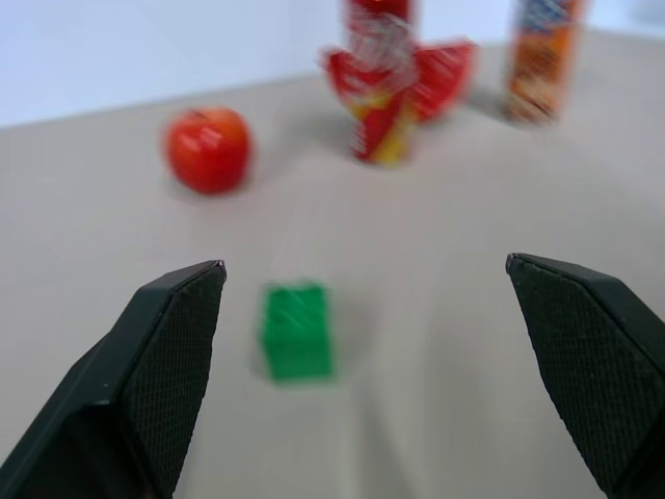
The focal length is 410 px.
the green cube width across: 3.2 centimetres.
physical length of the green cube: 4.9 centimetres.
